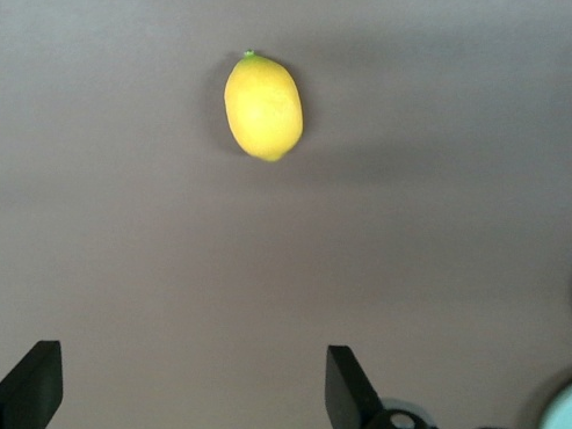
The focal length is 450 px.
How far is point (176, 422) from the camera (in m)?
0.55
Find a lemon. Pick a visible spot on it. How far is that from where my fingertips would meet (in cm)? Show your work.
Where the fingertips would meet: at (194, 367), depth ≈ 16.4 cm
Lemon: at (261, 96), depth ≈ 35.7 cm
Ahead = object depth - fingertip depth = 35.7 - 16.4 = 19.3 cm
Right of the fingertips ≈ 4.1 cm
Down from the fingertips ≈ -14.2 cm
Distance = √(ahead² + right² + down²) = √(19.3² + 4.1² + (-14.2)²) = 24.3 cm
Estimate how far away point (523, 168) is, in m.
0.43
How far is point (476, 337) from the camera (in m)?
0.50
